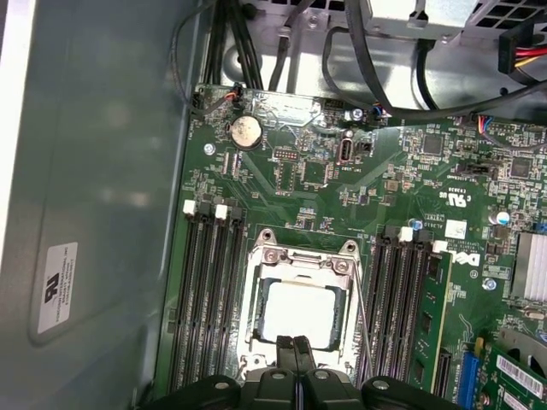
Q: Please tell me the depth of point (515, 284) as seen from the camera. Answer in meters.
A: 0.214 meters
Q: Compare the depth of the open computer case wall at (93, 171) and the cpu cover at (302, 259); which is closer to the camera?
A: the open computer case wall
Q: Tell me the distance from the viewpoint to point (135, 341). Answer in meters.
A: 0.201 meters
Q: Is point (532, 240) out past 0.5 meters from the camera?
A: no
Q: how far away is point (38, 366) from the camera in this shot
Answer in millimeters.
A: 115 millimeters
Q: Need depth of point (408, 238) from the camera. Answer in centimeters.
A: 20.4 centimeters
